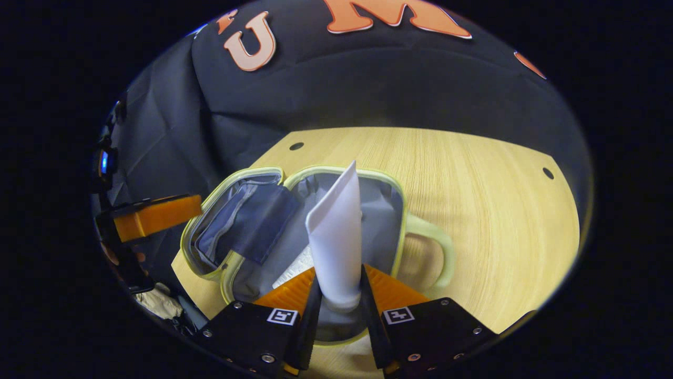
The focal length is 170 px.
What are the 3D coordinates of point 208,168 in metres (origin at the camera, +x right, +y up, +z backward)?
(-0.653, 0.150, -0.652)

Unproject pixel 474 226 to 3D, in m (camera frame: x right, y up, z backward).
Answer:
(0.237, -0.063, -0.221)

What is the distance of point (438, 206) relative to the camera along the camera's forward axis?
0.890 ft

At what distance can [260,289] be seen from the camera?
0.207m

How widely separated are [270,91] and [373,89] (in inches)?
14.78

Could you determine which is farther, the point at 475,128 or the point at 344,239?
the point at 475,128

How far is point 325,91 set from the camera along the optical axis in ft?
1.434

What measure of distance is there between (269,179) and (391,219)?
0.277 m

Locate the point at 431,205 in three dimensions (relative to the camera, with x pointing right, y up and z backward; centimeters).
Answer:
(17.0, -2.3, -27.7)

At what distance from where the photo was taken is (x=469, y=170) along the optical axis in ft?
1.008

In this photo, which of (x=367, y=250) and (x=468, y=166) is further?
(x=468, y=166)

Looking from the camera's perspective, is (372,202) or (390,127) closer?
(372,202)

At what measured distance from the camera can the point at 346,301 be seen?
0.109m

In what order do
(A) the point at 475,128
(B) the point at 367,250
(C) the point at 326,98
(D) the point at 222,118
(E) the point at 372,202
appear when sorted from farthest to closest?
(D) the point at 222,118 > (C) the point at 326,98 > (A) the point at 475,128 > (E) the point at 372,202 > (B) the point at 367,250

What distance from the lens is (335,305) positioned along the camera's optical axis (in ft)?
0.362

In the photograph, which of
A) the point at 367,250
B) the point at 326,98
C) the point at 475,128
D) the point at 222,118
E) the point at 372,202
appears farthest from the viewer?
the point at 222,118

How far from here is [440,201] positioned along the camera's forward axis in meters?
0.277

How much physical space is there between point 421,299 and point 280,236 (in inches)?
9.96

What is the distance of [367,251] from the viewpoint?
0.241 m

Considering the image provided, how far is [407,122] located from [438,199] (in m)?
0.310

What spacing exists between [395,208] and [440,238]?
0.310 ft

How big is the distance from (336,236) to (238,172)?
0.407 m

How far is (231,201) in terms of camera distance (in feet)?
1.183
